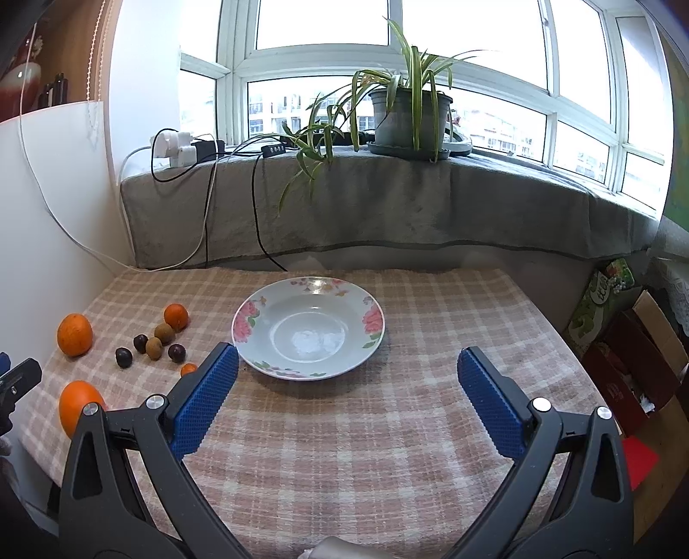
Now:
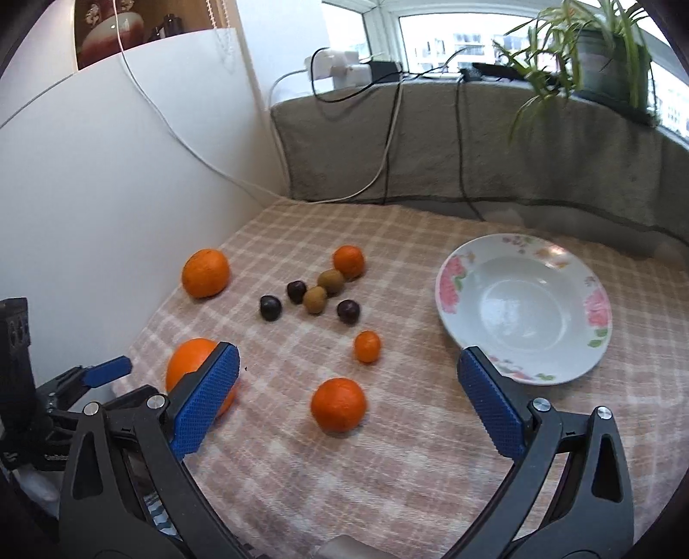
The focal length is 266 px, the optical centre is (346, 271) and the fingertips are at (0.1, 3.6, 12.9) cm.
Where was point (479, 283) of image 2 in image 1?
[269, 318]
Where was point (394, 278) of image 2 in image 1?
[209, 326]
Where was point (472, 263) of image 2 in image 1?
[264, 305]
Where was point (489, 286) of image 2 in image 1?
[281, 319]
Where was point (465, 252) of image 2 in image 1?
[257, 297]
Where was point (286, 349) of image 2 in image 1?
[138, 387]
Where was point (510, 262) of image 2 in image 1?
[298, 299]
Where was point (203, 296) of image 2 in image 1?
[75, 354]
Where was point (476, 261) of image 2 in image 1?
[268, 303]
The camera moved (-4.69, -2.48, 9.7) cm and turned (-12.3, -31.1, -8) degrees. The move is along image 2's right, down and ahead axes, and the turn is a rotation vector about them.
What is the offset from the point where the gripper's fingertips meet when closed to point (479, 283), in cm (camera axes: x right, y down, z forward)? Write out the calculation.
Match in image 1: (269, 318)
Lens distortion: too large to triangulate
Estimated depth: about 24.3 cm
Right of the camera: about 13.4 cm
Down from the camera: about 1.1 cm
From the fingertips = (right, down, depth) - fingertips = (13.4, 1.1, 24.3) - (0.1, 3.6, 12.9) = (13.3, -2.5, 11.4) cm
Between the fingers? no
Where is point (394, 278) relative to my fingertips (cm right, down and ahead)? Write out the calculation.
Match in image 1: (209, 326)
Lens distortion: too large to triangulate
Estimated depth: about 28.9 cm
Right of the camera = (x - centre x) * depth / focal length = (394 - 346) * 28.9 / 266 = 5.2 cm
Down from the camera = (y - centre y) * depth / focal length = (278 - 271) * 28.9 / 266 = 0.8 cm
From the fingertips = (right, down, depth) - fingertips = (5.2, 0.8, 28.9) - (0.1, 3.6, 12.9) = (5.1, -2.8, 16.0) cm
Between the fingers? no
